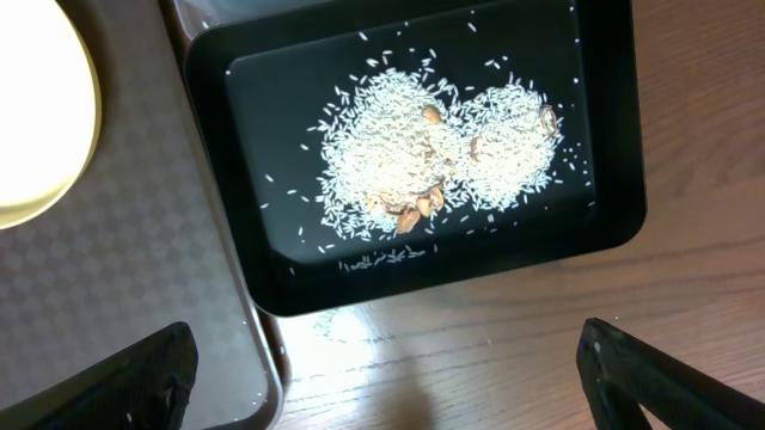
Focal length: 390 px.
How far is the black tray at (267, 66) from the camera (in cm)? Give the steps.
Real span ≈ 27.9 cm
Opposite edges: (216, 179), (636, 90)
Span in the image = √((636 − 216)² + (179 − 90)²) = 429 px
Distance = focal length × real span / span in the image = 390 × 27.9 / 429 = 25.4 cm
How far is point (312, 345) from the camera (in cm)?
31.1
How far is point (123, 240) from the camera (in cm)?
28.6
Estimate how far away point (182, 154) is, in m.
0.275
